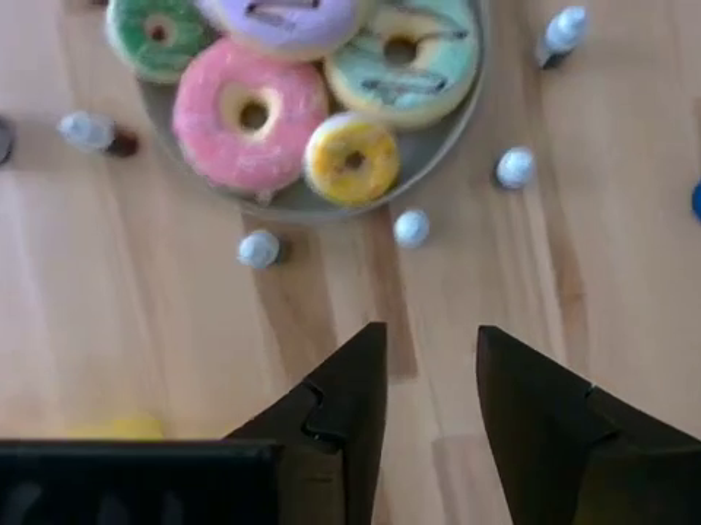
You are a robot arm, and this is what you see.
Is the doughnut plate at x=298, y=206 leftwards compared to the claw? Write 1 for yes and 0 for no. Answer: 1
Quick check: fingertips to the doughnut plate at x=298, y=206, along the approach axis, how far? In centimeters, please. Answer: 16.1 centimeters
